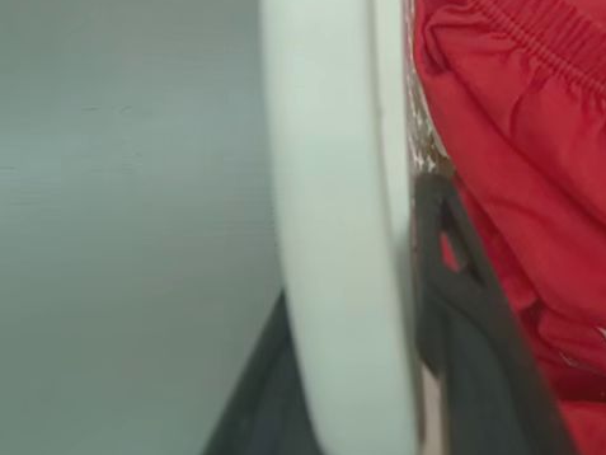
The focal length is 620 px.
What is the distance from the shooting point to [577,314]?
14.6 centimetres

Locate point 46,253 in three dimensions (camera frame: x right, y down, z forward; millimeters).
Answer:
(-104, 10, 271)

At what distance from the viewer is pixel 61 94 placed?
0.269 m

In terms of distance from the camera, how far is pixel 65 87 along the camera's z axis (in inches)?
10.59

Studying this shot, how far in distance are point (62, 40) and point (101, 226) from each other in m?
0.082

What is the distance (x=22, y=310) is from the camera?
0.888 feet

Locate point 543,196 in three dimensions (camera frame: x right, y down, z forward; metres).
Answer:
(0.057, -0.007, 0.141)

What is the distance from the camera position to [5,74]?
27.3 centimetres

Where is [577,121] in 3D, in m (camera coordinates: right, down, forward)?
(0.062, -0.024, 0.134)

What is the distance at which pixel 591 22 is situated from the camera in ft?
0.412

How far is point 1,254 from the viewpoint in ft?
0.898

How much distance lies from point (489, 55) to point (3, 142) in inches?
8.52

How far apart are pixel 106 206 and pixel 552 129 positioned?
0.185 metres

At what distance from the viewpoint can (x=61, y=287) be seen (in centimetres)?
26.8

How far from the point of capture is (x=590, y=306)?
0.142m
